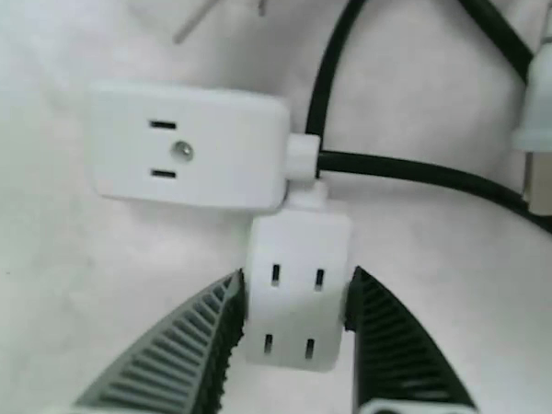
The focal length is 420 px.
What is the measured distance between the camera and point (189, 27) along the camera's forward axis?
97 mm

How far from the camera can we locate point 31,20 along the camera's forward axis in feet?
0.317

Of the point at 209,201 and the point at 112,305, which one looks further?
the point at 112,305

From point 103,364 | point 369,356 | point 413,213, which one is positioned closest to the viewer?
point 369,356

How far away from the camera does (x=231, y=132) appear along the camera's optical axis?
100 millimetres

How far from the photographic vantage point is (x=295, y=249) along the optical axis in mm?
113

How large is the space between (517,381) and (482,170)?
3.01 inches

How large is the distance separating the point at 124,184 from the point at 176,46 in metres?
0.036

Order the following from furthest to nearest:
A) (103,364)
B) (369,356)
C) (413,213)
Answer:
(103,364), (413,213), (369,356)

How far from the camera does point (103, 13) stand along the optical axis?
0.314 ft

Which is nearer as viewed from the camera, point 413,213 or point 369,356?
point 369,356

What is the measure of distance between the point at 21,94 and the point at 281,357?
97 millimetres

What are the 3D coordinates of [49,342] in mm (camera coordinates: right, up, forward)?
(-75, -45, 138)

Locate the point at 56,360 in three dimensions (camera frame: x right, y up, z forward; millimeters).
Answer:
(-74, -52, 141)

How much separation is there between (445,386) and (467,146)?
0.058m

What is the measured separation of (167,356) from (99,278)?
48 mm

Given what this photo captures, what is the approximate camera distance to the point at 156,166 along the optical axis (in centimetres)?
10.3

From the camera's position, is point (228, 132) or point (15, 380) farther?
point (15, 380)

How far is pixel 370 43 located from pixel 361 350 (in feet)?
0.231

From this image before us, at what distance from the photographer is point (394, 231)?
0.386ft

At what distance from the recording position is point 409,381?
87mm

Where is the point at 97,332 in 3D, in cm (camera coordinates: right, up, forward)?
(-5.8, -4.1, 13.5)

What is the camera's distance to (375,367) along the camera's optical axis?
0.090 meters
